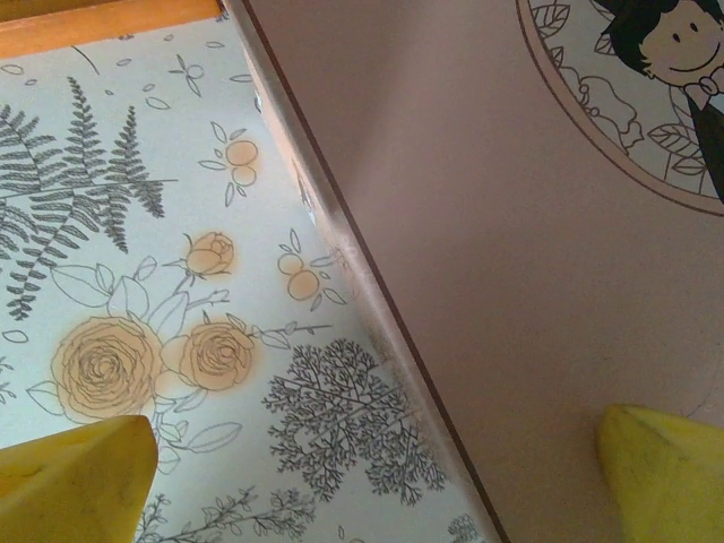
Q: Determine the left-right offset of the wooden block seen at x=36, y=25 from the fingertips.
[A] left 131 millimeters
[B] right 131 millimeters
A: A
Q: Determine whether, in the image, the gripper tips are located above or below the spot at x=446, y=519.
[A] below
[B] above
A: B
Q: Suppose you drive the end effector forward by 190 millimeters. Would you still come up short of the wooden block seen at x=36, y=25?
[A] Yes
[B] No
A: B
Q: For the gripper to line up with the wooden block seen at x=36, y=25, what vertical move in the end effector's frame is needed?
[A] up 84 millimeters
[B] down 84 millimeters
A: A
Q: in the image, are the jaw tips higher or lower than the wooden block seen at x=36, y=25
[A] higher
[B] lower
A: B
